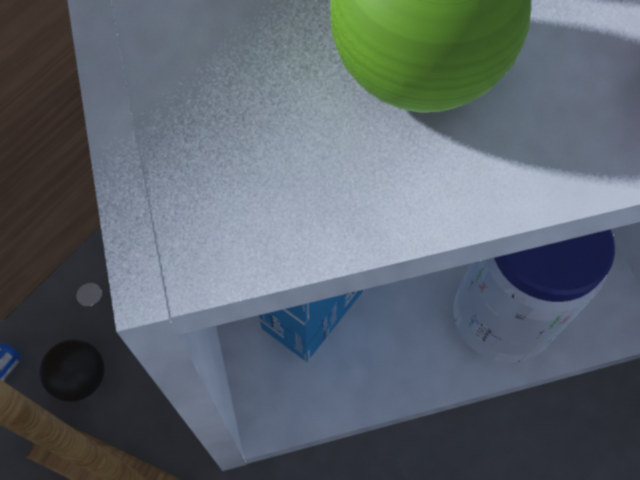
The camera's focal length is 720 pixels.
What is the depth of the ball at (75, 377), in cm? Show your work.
Actual size ≈ 4.1 cm
Opposite edges: (58, 343), (85, 397)
Size in the image = √((85 - 58)² + (397 - 343)²) = 60 px
Distance = focal length · actual size / size in the image = 720 · 4.1 / 60 = 49.2 cm
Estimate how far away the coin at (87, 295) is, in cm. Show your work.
Actual size ≈ 1.8 cm
Opposite edges: (80, 303), (97, 286)
Size in the image = √((97 - 80)² + (303 - 286)²) = 24 px
Distance = focal length · actual size / size in the image = 720 · 1.8 / 24 = 54.0 cm
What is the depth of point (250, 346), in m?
0.514
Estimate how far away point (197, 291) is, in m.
0.234
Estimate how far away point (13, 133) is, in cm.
77.2
